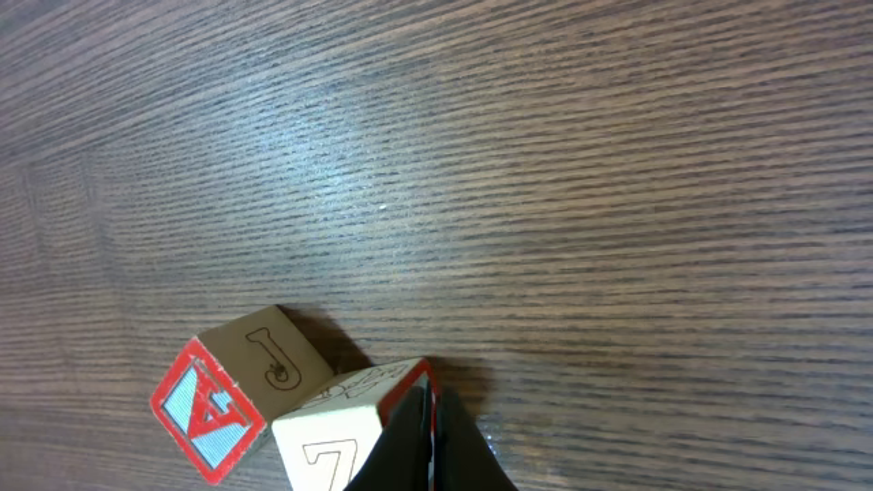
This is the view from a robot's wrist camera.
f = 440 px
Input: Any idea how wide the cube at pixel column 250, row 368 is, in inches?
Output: Roughly 1.1 in.
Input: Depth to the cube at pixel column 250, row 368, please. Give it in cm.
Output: Roughly 11.0 cm.
